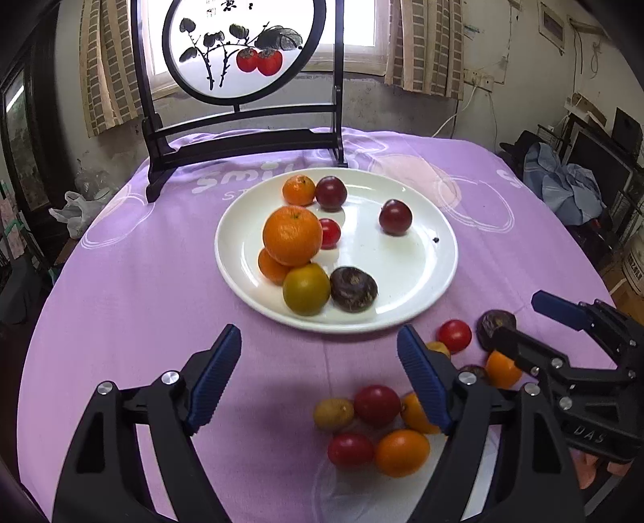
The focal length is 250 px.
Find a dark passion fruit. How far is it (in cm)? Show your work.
Position in the image: (354, 289)
Edges: (331, 290), (377, 287)
Span in pixels = √((377 − 331)² + (290 − 287)²) = 46 px
Actual span ≈ 3.9 cm
Distance from the camera = focal length × actual span / span in pixels = 250 × 3.9 / 46 = 21.2 cm
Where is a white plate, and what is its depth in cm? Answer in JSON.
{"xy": [412, 269], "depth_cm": 24.3}
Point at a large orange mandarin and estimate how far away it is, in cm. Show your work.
Position in the image: (292, 235)
Edges: (271, 214), (313, 256)
Span in pixels = √((313 − 271)² + (256 − 214)²) = 59 px
Actual span ≈ 4.3 cm
Distance from the camera = focal length × actual span / span in pixels = 250 × 4.3 / 59 = 18.2 cm
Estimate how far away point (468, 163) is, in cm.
41.7
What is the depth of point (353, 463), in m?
0.117
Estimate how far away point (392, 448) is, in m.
0.116
